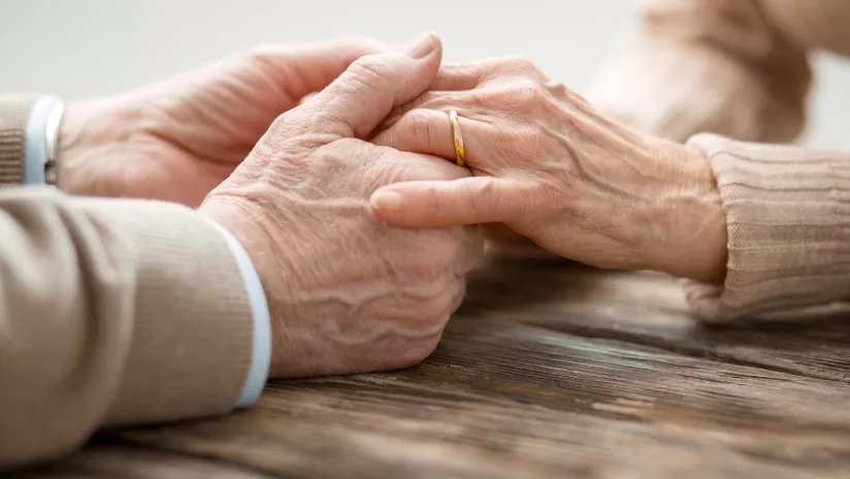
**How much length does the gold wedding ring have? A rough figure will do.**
0.02 metres

